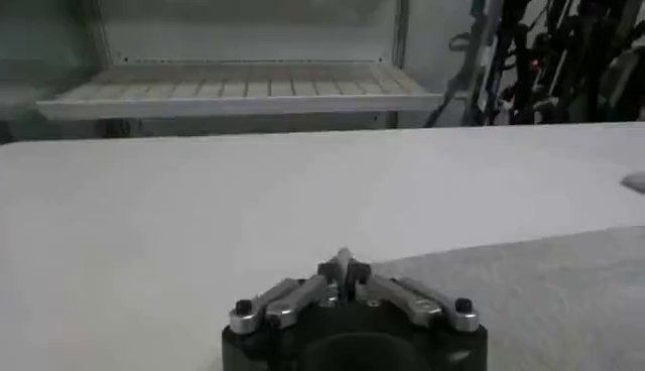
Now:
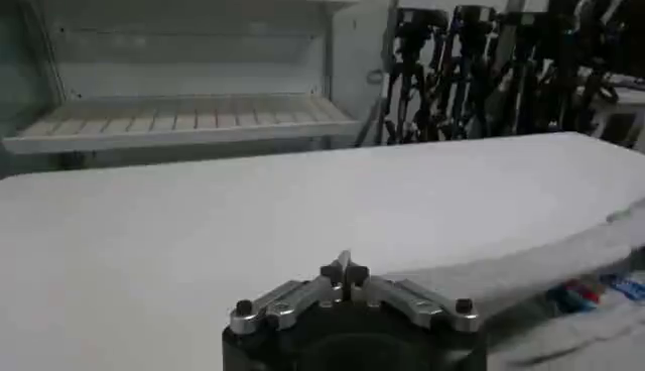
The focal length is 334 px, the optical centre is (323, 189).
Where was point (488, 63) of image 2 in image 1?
[611, 26]
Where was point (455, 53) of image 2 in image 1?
[572, 11]
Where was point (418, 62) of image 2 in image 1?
[521, 22]
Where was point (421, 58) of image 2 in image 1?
[525, 18]
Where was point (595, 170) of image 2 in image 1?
out of view
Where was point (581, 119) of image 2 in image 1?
out of view
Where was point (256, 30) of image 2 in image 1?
out of view
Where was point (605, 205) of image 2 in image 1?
out of view
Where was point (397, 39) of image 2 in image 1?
out of view
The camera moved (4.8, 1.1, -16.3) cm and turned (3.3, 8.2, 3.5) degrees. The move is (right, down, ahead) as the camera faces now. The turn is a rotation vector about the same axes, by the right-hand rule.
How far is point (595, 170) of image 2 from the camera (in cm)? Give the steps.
Match in image 1: out of view, so can't triangulate
Depth by eye ~ 63.0 cm
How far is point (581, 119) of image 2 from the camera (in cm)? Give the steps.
Match in image 1: out of view, so can't triangulate
Depth by eye ~ 136.8 cm
